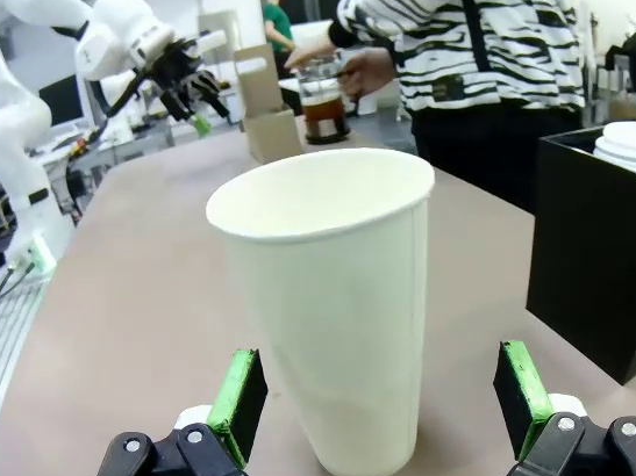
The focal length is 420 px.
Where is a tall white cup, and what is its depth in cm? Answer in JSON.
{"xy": [359, 379], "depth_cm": 16.3}
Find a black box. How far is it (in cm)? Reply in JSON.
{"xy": [626, 242], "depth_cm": 21.4}
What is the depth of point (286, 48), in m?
4.028
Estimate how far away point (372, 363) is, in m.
0.161
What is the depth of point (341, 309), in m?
0.143
